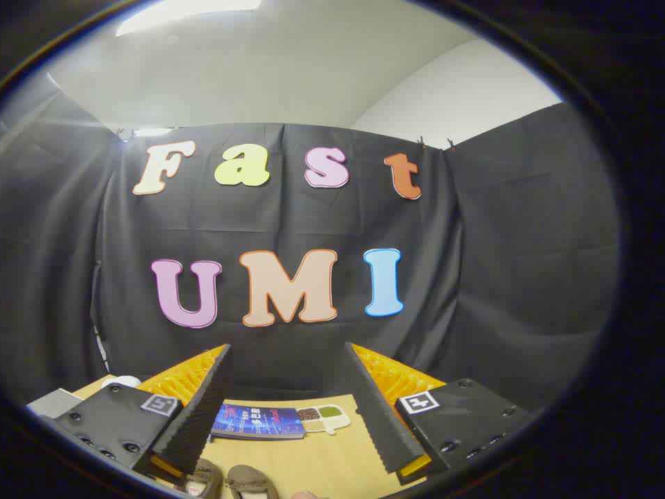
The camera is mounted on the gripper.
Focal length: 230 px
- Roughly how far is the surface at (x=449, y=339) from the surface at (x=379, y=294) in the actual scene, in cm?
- 44.7 centimetres
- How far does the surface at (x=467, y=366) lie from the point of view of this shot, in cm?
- 74.5 centimetres
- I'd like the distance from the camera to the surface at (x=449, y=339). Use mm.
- 891 millimetres
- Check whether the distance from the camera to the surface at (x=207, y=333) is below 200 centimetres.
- Yes
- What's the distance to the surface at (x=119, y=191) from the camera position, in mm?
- 669 millimetres
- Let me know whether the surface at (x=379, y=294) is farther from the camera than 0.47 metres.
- Yes
